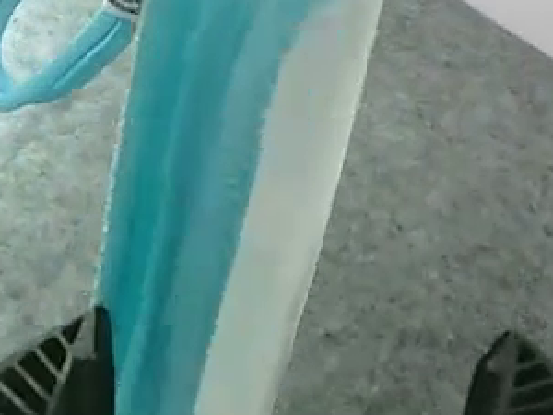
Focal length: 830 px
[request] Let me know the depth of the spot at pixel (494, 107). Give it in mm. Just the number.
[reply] 424
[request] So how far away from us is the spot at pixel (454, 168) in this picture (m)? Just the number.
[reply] 0.396
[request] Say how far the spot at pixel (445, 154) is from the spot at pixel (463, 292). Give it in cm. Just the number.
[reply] 7.5
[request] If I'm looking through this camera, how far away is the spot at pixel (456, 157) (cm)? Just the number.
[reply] 40.0
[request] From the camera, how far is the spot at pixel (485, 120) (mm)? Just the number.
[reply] 418
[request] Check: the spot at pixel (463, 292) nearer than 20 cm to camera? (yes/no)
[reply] No.
